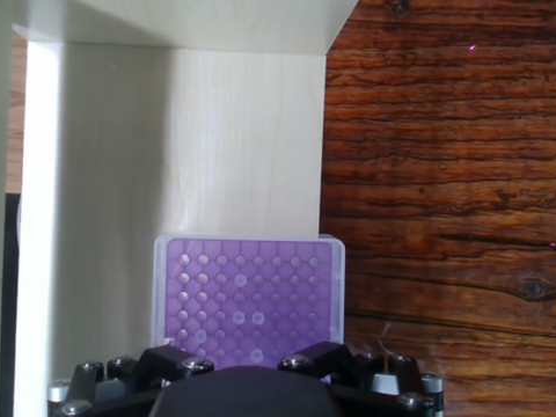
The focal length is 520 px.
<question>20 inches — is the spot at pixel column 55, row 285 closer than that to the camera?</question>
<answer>Yep</answer>
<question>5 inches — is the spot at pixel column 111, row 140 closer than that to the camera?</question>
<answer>Nope</answer>
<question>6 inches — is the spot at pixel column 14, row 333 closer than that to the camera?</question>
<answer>Nope</answer>
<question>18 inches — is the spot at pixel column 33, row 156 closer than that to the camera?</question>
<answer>Yep</answer>
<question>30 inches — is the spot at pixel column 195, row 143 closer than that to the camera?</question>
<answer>Yep</answer>
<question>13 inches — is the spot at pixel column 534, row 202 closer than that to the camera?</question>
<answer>Nope</answer>
